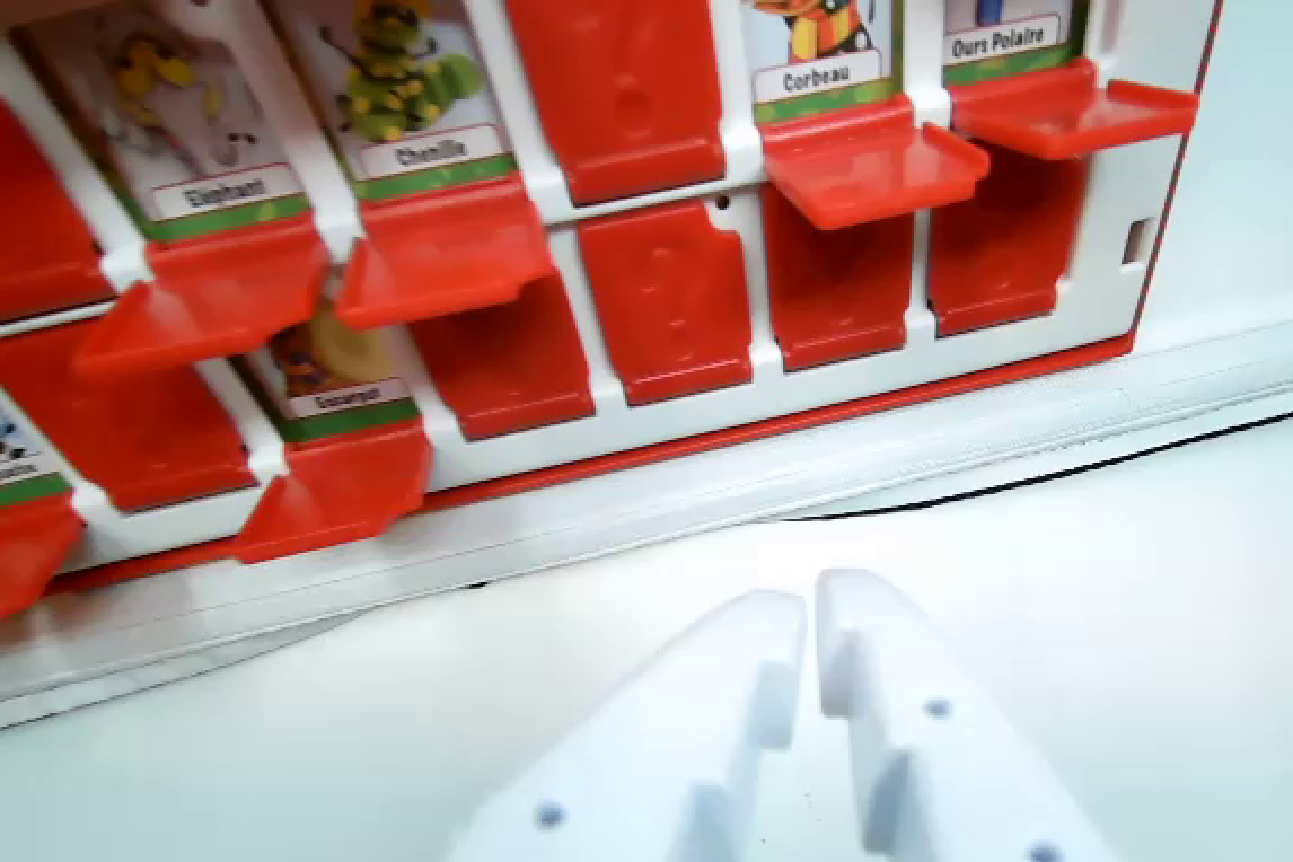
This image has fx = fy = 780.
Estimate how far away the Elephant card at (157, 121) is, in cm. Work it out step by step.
Physical span: about 2.5 cm
Endpoints: (95, 159), (240, 72)
Apparent span = sqrt((240 - 95)^2 + (159 - 72)^2) = 169 px
Depth = focal length * physical span / apparent span = 780 * 2.5 / 169 = 11.5 cm
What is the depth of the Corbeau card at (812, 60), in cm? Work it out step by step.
Physical span: about 2.5 cm
Endpoints: (750, 60), (899, 60)
Apparent span = 899 - 750 = 149 px
Depth = focal length * physical span / apparent span = 780 * 2.5 / 149 = 13.1 cm
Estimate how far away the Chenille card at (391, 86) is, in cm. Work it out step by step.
Physical span: about 2.5 cm
Endpoints: (316, 111), (479, 58)
Apparent span = sqrt((479 - 316)^2 + (111 - 58)^2) = 171 px
Depth = focal length * physical span / apparent span = 780 * 2.5 / 171 = 11.4 cm
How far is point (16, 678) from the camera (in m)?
0.163
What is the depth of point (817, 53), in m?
0.125
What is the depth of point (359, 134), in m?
0.118
